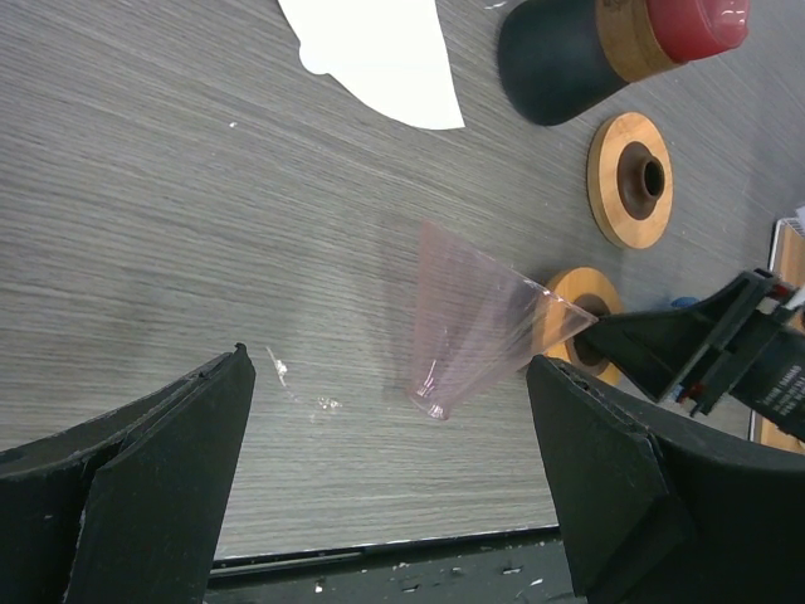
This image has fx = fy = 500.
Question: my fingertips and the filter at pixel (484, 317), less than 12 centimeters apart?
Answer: no

